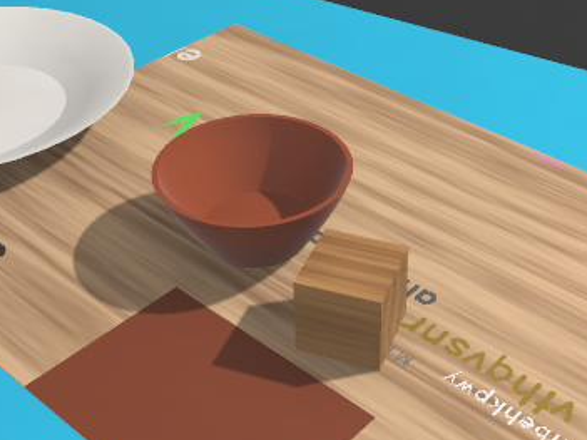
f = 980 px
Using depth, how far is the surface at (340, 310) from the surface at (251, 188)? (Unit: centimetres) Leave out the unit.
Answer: 12
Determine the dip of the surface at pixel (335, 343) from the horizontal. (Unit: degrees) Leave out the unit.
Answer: 90
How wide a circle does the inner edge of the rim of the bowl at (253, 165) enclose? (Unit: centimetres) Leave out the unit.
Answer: 9
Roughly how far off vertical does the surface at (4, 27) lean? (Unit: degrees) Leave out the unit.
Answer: 60
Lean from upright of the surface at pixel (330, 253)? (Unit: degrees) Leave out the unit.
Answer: 90
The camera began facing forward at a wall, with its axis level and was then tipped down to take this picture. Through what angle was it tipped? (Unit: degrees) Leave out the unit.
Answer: 37
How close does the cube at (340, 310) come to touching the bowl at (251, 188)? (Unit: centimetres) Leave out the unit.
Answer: 1
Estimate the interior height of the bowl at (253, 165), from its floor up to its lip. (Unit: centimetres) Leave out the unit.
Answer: 3
